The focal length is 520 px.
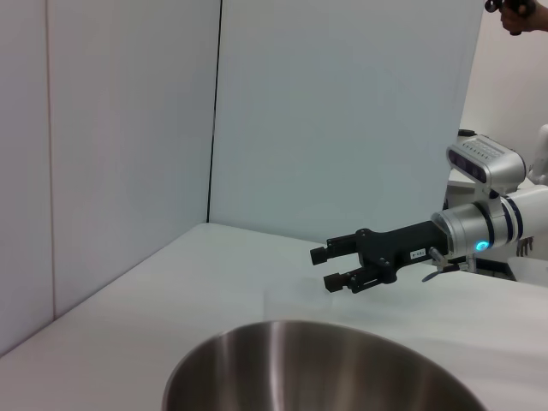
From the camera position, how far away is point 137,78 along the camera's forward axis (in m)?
0.657

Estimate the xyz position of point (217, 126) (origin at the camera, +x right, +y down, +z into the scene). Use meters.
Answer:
(-0.089, -0.142, 0.906)

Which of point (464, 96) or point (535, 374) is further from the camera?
point (464, 96)

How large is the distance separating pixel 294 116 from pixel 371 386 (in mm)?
532

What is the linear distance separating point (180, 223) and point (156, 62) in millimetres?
273

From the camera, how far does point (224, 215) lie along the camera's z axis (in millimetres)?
949

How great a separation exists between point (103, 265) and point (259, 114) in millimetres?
370

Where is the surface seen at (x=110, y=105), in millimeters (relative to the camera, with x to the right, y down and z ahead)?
(-184, -120, 614)

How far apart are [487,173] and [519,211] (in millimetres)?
60

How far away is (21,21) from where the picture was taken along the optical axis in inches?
18.36

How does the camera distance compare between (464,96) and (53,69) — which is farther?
(464,96)

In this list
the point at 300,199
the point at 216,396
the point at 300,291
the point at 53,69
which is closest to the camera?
the point at 216,396

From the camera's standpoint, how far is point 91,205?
614 millimetres

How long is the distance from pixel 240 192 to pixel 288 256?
0.548 feet

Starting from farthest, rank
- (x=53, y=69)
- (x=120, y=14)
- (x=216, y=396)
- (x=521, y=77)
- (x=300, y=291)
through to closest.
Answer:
(x=521, y=77) → (x=300, y=291) → (x=120, y=14) → (x=53, y=69) → (x=216, y=396)

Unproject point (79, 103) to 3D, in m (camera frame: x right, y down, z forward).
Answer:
(-0.202, -0.112, 0.561)

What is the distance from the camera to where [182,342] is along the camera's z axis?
22.35 inches

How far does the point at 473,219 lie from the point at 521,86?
2085mm

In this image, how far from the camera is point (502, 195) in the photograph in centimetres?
56.7

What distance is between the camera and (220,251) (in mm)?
823

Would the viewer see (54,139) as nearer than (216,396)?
No

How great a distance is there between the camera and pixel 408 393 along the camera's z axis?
39.8 cm

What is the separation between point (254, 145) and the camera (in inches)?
35.21
